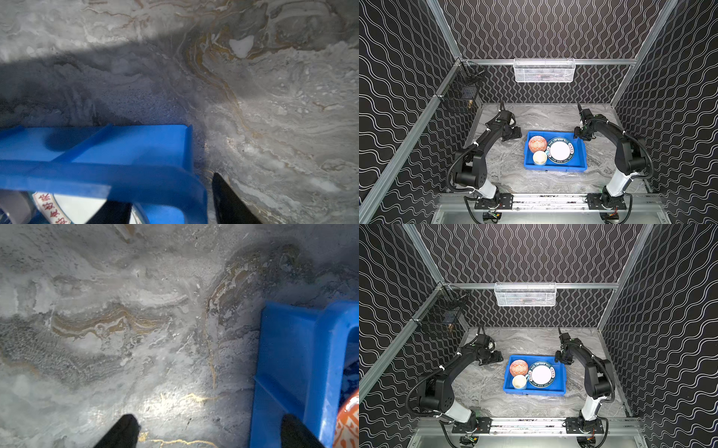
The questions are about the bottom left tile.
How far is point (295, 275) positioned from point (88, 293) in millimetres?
186

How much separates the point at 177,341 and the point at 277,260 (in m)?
0.118

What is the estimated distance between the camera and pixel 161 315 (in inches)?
7.45

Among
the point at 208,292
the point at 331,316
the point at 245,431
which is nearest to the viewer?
the point at 331,316

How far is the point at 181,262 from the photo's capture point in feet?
0.592

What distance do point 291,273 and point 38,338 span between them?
0.220 metres

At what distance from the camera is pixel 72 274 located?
17.2cm

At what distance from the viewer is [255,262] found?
0.189 meters

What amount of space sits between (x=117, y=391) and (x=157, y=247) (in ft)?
0.381

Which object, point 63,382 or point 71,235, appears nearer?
point 71,235

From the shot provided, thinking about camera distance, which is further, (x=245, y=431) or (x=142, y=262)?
(x=245, y=431)

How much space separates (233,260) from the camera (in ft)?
0.610

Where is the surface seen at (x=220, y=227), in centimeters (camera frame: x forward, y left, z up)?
(17.7, -3.5, 8.8)

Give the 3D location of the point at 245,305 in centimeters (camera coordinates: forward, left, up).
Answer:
(19.8, -6.2, 2.7)

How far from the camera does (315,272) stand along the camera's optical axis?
0.658 ft

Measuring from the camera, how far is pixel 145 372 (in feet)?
0.656

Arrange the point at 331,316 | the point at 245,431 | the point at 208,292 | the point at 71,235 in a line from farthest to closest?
the point at 245,431 → the point at 208,292 → the point at 71,235 → the point at 331,316

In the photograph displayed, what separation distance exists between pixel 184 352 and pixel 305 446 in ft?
0.448

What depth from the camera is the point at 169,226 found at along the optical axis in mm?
172

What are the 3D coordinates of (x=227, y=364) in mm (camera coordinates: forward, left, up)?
(210, -46, -24)

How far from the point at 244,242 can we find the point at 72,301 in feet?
0.485

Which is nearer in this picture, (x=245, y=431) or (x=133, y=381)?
(x=133, y=381)

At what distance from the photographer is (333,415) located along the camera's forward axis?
0.388ft
